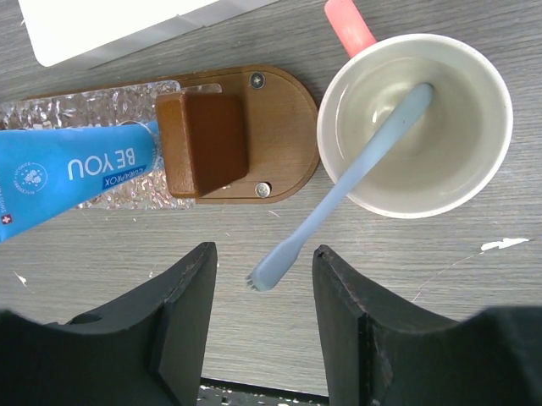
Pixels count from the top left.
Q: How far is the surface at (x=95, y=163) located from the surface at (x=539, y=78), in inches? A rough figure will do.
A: 10 inches
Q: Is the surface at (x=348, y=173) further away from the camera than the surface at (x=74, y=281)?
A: no
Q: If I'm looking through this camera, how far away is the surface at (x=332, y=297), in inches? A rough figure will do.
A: 4 inches
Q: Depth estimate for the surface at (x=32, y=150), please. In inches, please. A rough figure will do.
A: 6 inches
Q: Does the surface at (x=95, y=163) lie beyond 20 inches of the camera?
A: no
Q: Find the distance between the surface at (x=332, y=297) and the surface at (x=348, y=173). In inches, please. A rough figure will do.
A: 3 inches
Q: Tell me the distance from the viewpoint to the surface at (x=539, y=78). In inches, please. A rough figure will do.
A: 9 inches
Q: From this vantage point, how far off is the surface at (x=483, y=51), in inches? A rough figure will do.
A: 9 inches
